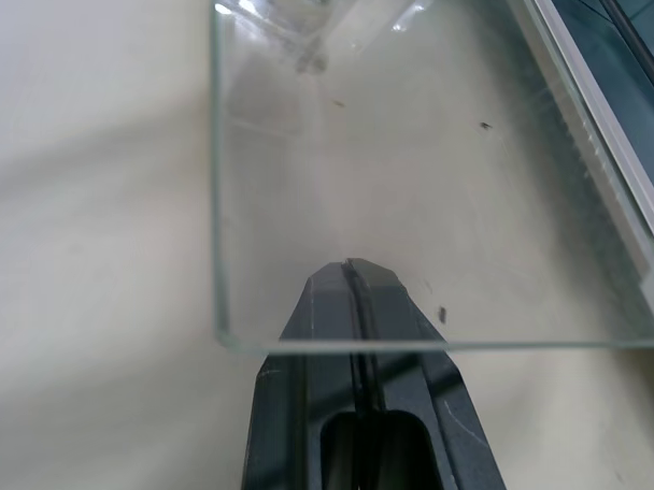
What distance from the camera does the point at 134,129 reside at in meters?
0.104

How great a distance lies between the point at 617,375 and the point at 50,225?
168 mm

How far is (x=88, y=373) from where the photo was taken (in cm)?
8.0

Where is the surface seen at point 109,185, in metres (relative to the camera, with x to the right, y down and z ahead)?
(-0.049, -0.014, 0.095)

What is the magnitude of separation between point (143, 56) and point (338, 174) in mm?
63

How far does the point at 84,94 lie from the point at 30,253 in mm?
43

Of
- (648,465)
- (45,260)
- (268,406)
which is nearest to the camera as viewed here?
(268,406)

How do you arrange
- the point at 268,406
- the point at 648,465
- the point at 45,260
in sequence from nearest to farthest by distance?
the point at 268,406 → the point at 45,260 → the point at 648,465

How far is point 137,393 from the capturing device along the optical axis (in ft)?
0.266

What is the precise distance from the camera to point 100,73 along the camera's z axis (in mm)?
108

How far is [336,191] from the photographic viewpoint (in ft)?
0.390

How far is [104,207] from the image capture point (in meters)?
0.093

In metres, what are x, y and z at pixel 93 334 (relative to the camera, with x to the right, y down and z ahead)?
(-0.046, 0.018, 0.083)

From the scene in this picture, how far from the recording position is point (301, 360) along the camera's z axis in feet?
0.217

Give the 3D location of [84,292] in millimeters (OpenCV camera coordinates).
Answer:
(-50, 10, 86)

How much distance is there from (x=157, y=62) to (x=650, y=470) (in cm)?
18.7

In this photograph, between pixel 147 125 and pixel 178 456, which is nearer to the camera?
pixel 178 456

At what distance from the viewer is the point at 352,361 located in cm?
6.7

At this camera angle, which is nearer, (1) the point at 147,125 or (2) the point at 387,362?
(2) the point at 387,362

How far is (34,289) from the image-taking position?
0.270 ft

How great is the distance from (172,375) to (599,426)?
0.125m

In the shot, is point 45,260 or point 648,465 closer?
point 45,260
